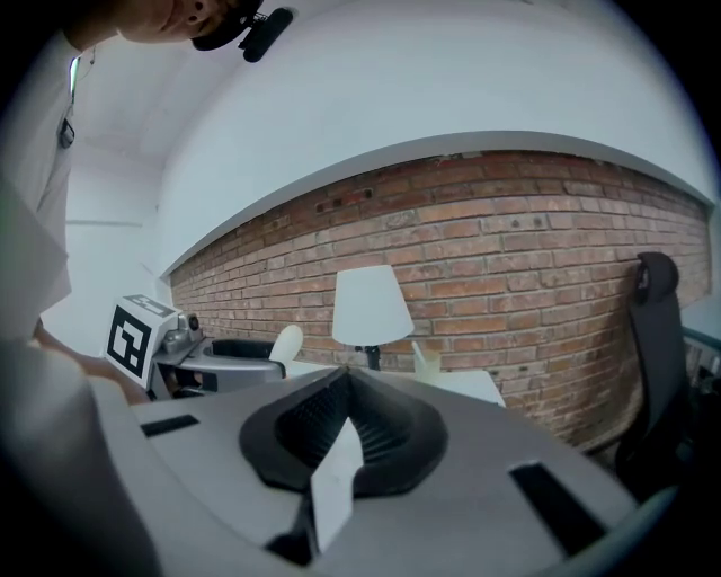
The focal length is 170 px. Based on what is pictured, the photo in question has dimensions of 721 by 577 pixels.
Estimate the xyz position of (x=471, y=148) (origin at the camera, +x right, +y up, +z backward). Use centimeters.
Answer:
(32.2, 39.1, -34.3)

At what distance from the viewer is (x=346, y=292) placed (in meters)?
0.381

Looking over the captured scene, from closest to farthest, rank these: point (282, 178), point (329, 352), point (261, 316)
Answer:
point (282, 178), point (329, 352), point (261, 316)

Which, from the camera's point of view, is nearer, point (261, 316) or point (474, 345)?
point (474, 345)

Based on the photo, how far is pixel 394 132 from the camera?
345 millimetres

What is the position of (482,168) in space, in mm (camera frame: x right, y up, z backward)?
(382, 361, -383)

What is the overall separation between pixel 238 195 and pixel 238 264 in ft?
1.249

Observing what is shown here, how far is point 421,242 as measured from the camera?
1.577 feet

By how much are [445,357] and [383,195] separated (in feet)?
1.817

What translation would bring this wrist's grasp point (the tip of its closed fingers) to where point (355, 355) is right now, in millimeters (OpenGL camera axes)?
(3, -195, -486)

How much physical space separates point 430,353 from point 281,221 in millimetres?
749

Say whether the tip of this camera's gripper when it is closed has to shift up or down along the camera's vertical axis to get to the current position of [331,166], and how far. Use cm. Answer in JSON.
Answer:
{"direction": "up", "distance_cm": 39.7}

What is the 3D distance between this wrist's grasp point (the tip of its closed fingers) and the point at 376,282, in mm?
271

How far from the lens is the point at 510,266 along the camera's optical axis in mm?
388

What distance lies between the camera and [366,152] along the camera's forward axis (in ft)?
1.249

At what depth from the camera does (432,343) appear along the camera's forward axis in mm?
491

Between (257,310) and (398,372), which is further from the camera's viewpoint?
(257,310)

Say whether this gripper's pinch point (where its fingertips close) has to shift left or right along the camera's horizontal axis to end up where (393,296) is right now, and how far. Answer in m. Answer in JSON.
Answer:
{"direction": "right", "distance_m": 0.090}

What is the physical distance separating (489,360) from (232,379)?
2.037 feet

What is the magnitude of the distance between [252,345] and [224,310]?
1000mm

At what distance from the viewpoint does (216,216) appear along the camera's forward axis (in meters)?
0.643

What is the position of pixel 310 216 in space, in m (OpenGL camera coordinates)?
(-0.177, 0.270, -0.612)

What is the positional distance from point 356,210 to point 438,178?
28.2 centimetres

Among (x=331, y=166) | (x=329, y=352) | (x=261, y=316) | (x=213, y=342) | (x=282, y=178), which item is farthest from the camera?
(x=261, y=316)

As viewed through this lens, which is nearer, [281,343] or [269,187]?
[281,343]

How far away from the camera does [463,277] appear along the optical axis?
44.4 cm

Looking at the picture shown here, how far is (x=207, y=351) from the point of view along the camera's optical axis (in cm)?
14.9
